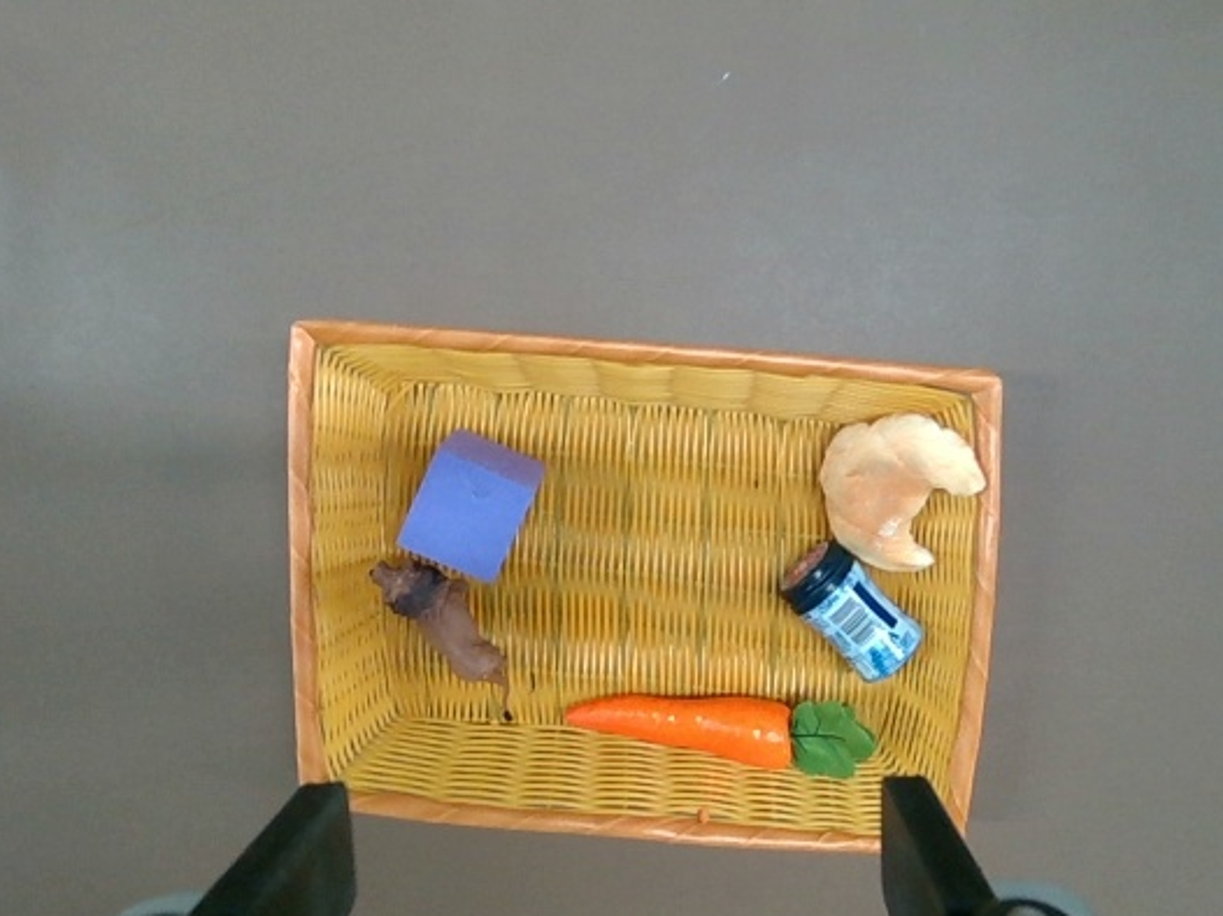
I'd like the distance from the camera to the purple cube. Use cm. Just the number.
49.8
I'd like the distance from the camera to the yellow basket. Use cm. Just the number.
56.3
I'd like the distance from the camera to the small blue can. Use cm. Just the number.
52.5
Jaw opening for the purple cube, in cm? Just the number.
5.7
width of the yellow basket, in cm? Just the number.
39.5
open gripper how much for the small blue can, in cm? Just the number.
4.1
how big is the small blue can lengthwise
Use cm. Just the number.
8.3
